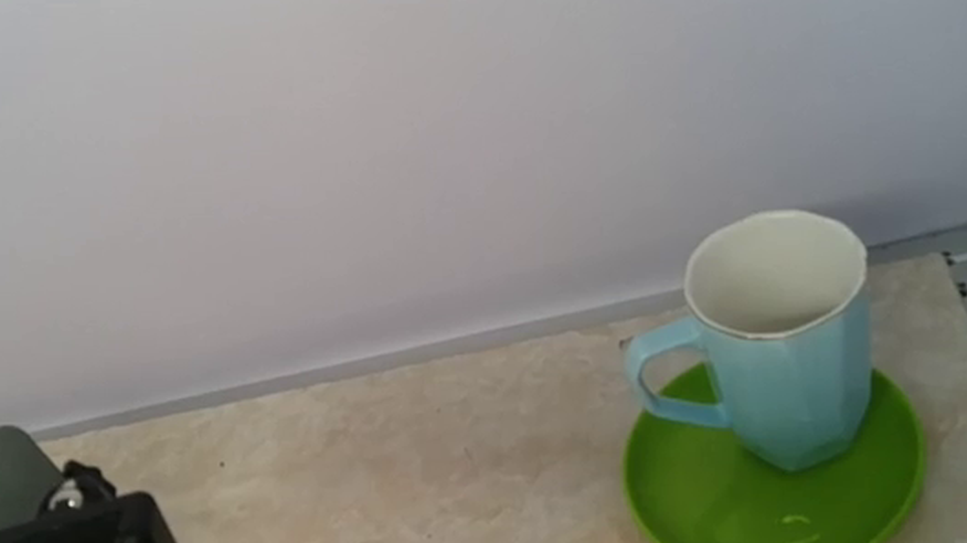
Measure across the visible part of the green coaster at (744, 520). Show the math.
Real span ≈ 14.3 cm
Edge pixels: (635, 512), (923, 460)
Span in pixels = √((923 - 635)² + (512 - 460)²) = 293 px
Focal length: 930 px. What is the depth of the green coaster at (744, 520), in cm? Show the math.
Distance from the camera = focal length · real span / span in pixels = 930 · 14.3 / 293 = 45.4 cm
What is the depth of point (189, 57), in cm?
52.8
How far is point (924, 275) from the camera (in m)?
0.505
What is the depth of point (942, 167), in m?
0.512
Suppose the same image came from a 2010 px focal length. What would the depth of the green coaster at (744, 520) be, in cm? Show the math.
Distance from the camera = focal length · real span / span in pixels = 2010 · 14.3 / 293 = 98.1 cm
